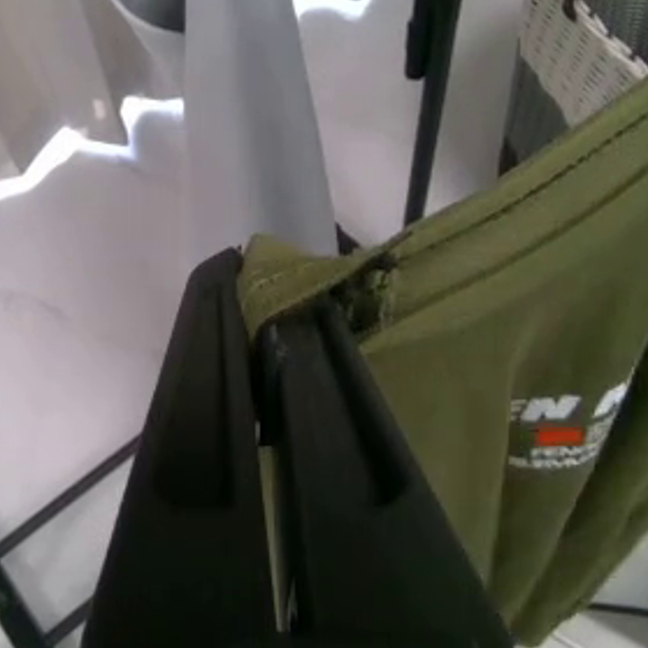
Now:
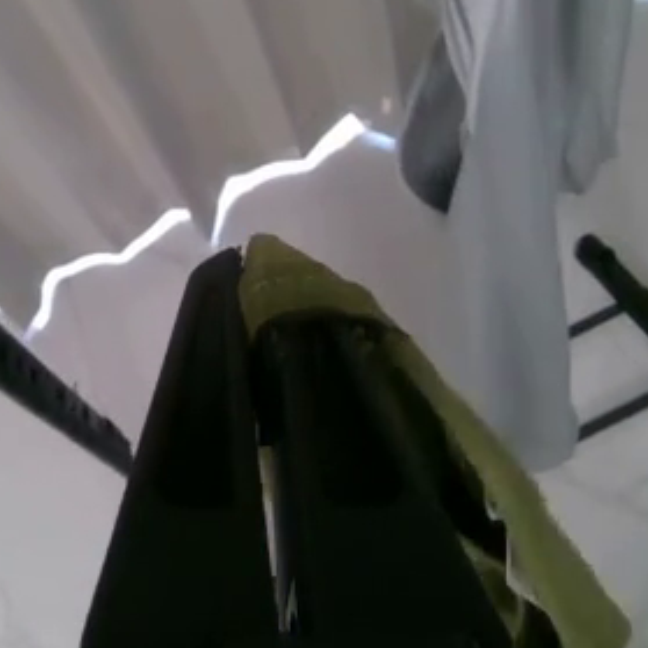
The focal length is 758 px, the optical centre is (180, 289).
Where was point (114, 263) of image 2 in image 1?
out of view
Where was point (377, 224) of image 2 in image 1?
[109, 231]
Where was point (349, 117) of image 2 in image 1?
[65, 130]
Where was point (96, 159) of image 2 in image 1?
out of view
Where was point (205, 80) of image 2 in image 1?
out of view
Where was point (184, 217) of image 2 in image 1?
out of view
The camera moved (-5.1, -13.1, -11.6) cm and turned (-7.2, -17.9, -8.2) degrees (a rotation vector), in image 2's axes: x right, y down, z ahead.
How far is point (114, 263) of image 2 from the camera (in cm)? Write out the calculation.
Match in image 1: out of view, so can't triangulate
Depth ≈ 155.3 cm
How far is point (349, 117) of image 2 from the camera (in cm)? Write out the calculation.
Match in image 1: (65, 130)
Lens distortion: small
Corrected for the turn = (65, 130) rotated by (7.2, 17.9, 8.2) degrees = (336, 27)
Disparity in y = 27 − 117 = -90 px
Pixels from centre = 27 − 289 = -262 px
Depth = (focal length × move down − pixels from centre × move ahead) ÷ disparity = (758 × (-13.1) − (-262) × (-11.6)) ÷ (-90) = (-9929.8 − 3039.2) ÷ (-90) = -12969 ÷ (-90) = 144.1 cm
